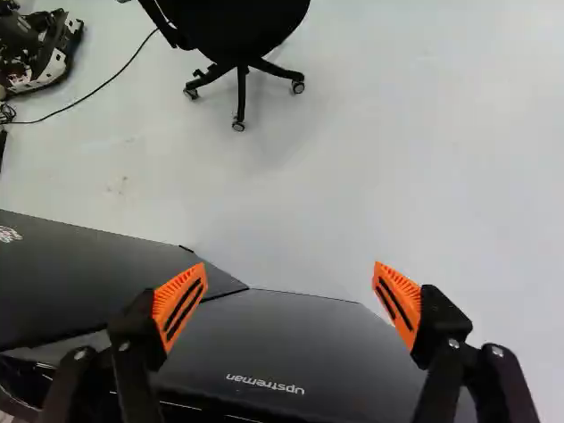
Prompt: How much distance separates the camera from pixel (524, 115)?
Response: 38.4in.

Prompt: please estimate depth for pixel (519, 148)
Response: 36.8in.

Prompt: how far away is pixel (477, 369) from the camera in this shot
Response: 3.7in.

